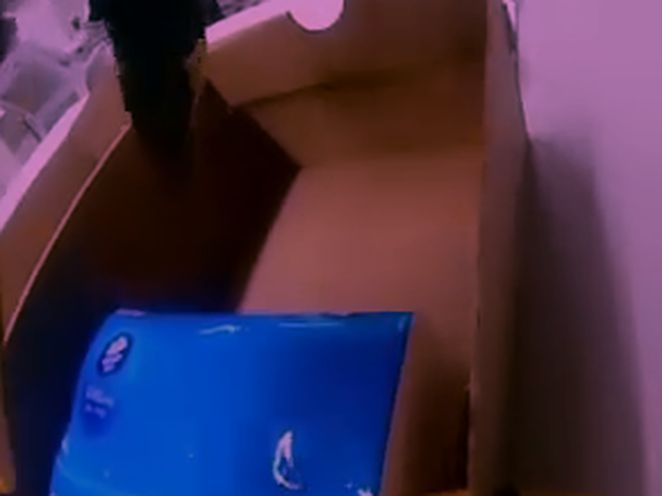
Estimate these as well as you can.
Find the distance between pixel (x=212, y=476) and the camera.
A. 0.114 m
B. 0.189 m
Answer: A
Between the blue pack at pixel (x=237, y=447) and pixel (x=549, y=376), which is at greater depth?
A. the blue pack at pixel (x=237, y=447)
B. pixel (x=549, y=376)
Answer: B
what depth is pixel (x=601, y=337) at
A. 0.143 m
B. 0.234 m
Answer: A
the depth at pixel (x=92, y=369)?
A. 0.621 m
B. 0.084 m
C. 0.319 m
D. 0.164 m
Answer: D
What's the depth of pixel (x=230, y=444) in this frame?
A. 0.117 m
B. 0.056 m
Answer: A
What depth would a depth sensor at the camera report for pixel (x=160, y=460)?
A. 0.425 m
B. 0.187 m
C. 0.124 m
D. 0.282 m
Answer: C
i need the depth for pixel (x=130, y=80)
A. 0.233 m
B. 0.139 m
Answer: B
